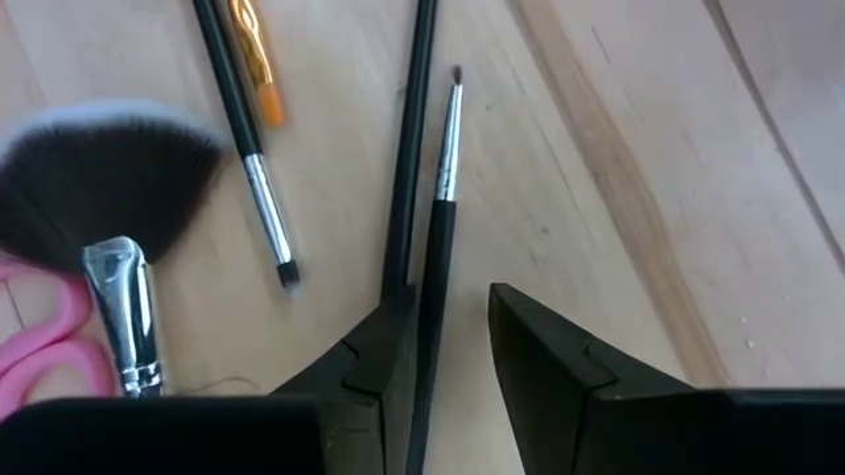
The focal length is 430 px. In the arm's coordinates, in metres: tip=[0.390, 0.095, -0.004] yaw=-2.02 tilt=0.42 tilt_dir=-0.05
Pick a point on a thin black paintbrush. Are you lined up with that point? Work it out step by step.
Thin black paintbrush: pixel (441, 224)
Spot straight below the gripper: (463, 304)
Offset right in the picture ≈ -0.005 m
Offset up in the picture ≈ 0.021 m
Picture right, in the arm's axes = (cos(yaw), sin(yaw)) = (cos(-2.02), sin(-2.02)) = (-0.434, -0.901)
Picture up, in the arm's axes = (-sin(yaw), cos(yaw)) = (0.901, -0.434)
Move = offset right · picture right + offset up · picture up = -0.005 · (-0.434, -0.901) + 0.021 · (0.901, -0.434) = (0.021, -0.005) m
Target = tip + move = (0.390, 0.095) + (0.021, -0.005) = (0.411, 0.090) m
Length of the move = √(0.021² + (-0.005)²) = 0.022 m
Lined up (within 0.02 m)? 0.022 ≥ 0.02, so no
